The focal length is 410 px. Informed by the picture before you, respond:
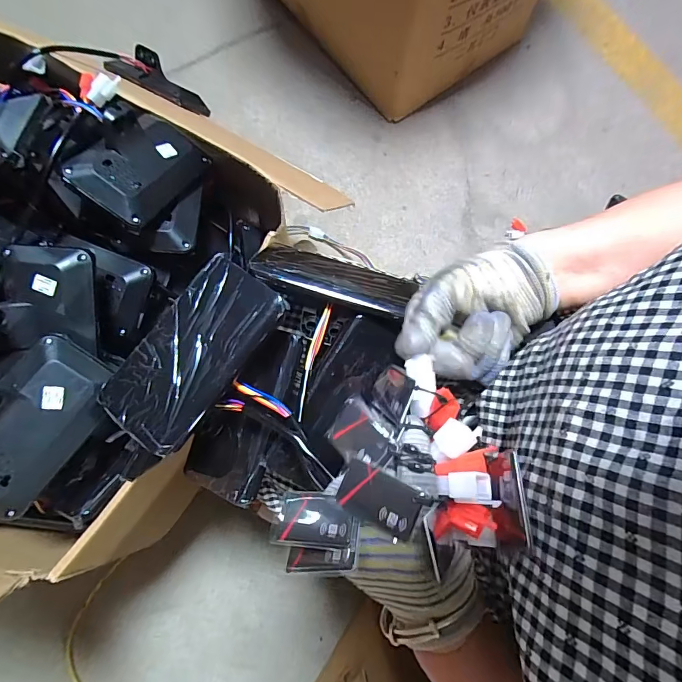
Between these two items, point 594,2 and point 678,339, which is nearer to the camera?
point 678,339

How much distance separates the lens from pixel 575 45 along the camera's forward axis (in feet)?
3.68

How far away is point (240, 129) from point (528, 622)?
1072 millimetres

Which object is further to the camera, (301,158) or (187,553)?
(301,158)

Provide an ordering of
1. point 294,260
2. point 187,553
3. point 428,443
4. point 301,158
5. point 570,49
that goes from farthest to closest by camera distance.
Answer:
point 570,49
point 301,158
point 187,553
point 294,260
point 428,443

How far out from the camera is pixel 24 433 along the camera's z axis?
0.37 metres

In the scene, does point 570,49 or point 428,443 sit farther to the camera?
point 570,49

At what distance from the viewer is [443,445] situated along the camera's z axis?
257 mm

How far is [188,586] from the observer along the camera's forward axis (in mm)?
763

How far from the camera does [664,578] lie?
15.7cm

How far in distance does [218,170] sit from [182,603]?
2.481ft

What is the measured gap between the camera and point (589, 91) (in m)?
1.06

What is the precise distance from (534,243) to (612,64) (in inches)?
47.20

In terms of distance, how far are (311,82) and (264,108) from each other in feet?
0.54

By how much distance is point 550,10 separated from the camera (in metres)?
1.15

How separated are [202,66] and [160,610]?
1.24 metres

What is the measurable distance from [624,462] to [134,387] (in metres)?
0.34

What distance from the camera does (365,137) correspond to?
3.287ft

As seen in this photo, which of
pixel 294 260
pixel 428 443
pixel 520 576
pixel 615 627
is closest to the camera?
pixel 615 627

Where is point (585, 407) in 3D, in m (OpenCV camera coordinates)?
(0.124, 0.034, 0.207)

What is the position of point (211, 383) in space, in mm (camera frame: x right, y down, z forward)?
(-106, 35, 333)

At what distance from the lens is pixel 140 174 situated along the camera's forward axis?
45.3cm

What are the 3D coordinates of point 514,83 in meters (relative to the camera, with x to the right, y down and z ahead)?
(0.444, -0.659, 1.047)
